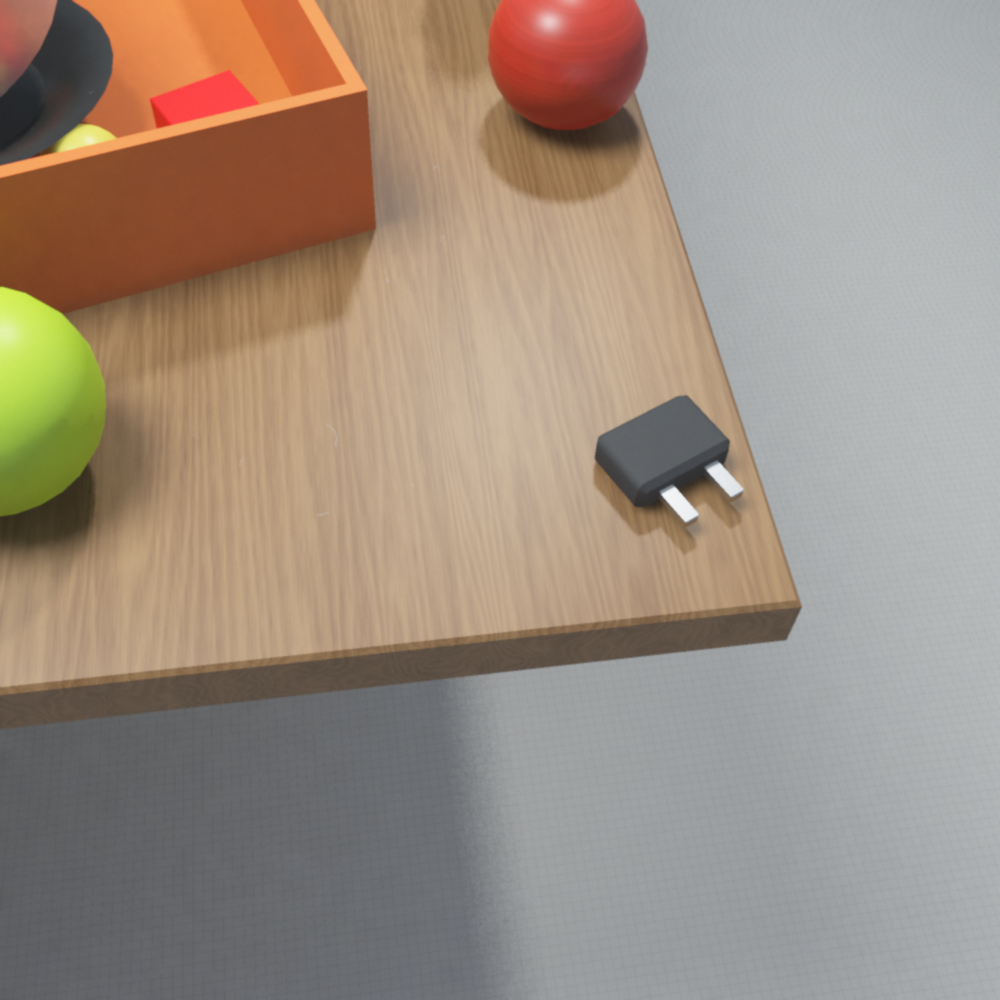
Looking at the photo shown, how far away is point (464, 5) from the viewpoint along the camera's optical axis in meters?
0.659

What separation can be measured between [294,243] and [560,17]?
15.6 centimetres

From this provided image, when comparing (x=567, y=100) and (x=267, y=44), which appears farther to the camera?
(x=267, y=44)

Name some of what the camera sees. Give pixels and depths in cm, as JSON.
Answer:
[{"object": "plug", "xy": [667, 456], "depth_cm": 46.9}]

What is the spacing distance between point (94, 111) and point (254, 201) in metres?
0.136

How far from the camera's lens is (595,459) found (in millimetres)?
482

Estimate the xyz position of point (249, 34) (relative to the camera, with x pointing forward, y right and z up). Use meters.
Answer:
(0.633, -0.130, 0.241)

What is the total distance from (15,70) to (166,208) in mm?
93

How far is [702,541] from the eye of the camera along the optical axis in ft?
1.527

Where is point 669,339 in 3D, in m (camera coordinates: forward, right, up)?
(0.524, 0.073, 0.069)

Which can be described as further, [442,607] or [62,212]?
[62,212]

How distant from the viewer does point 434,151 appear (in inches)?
23.22

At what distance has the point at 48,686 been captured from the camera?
0.423 metres

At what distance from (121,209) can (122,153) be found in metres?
0.027

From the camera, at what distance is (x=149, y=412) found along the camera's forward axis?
0.492 meters

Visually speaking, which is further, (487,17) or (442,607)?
(487,17)

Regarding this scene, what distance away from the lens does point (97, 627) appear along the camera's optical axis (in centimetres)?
43.6

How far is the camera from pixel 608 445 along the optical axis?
1.546ft
